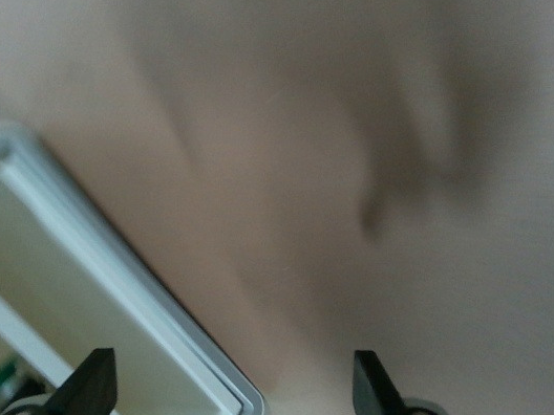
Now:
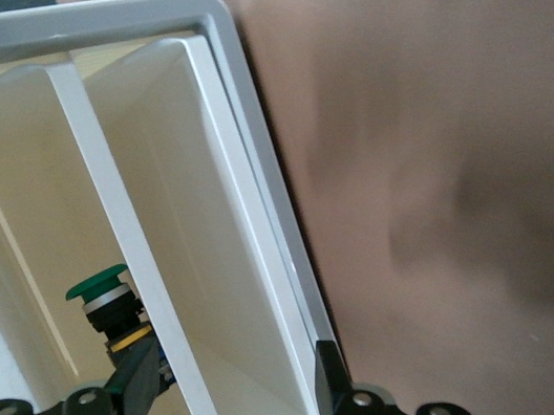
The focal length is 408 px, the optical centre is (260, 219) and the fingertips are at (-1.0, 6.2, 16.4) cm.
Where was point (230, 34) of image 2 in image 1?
[37, 147]
